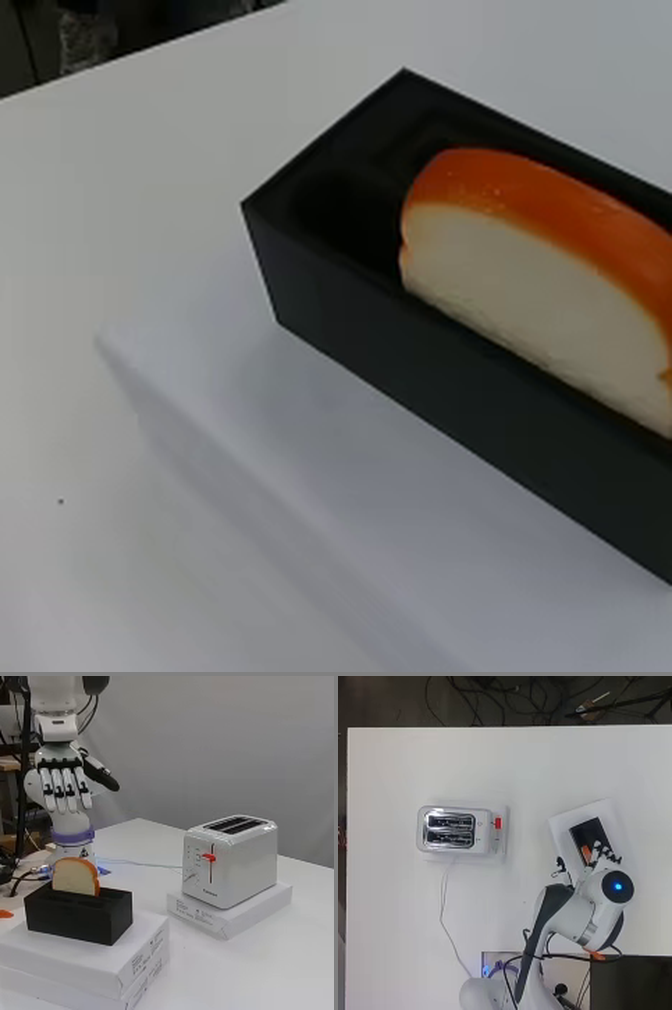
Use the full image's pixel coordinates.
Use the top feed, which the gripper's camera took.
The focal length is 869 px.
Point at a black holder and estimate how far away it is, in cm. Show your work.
Location: (498, 417)
Endpoints: (439, 429), (606, 164)
Apparent size = √((606 - 439)² + (429 - 164)²) = 313 px
Real size ≈ 11.6 cm
Distance from the camera = focal length × real size / apparent size = 869 × 11.6 / 313 = 32.2 cm
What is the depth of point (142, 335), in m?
0.371
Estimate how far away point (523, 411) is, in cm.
28.5
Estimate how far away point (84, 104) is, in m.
0.624
